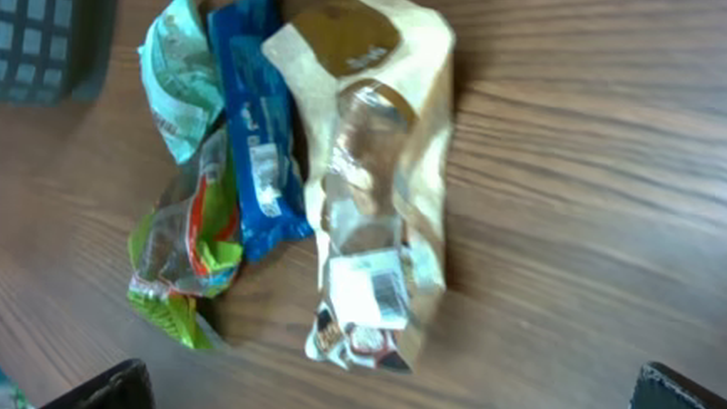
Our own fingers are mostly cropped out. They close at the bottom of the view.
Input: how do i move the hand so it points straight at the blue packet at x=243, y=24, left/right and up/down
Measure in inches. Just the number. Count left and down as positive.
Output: (+4.0, -0.8)
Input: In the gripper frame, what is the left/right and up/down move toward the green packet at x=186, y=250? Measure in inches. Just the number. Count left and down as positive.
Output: (+5.4, +4.6)
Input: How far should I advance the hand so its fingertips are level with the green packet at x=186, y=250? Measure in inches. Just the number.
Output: 9.6
